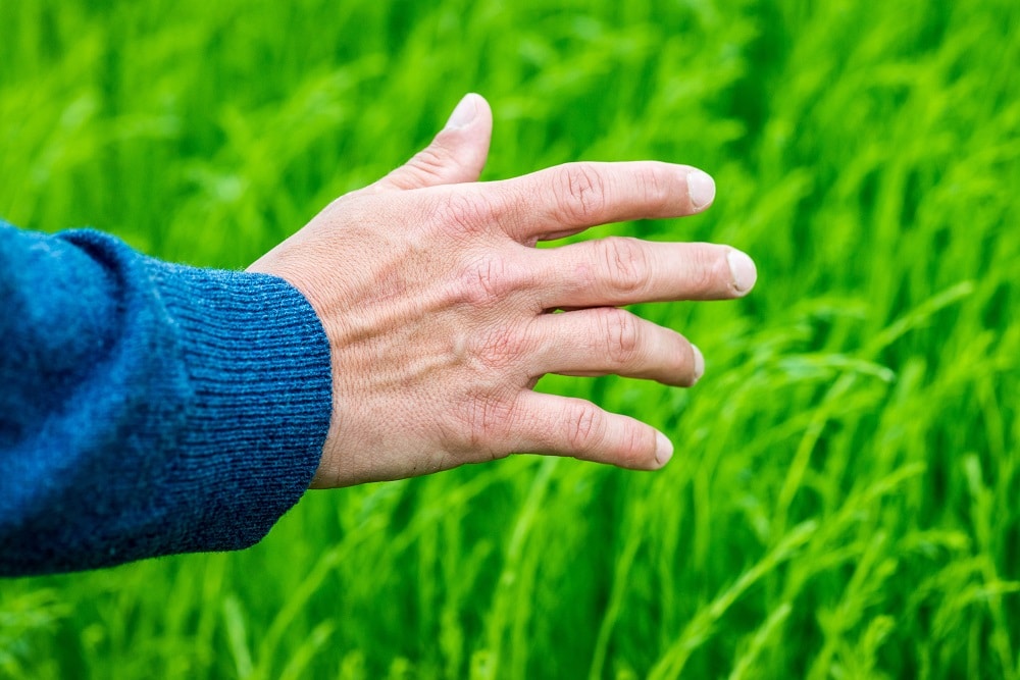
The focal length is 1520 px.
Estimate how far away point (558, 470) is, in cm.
81.2
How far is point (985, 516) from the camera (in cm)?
74.1
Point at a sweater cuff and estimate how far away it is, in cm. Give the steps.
Location: (244, 401)
Endpoints: (244, 272), (246, 545)
Size in pixels = sqrt((246 - 244)^2 + (545 - 272)^2) = 273 px
True size ≈ 10.5 cm
Distance from the camera = focal length * true size / size in pixels = 1520 * 10.5 / 273 = 58.5 cm
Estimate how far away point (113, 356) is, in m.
0.542
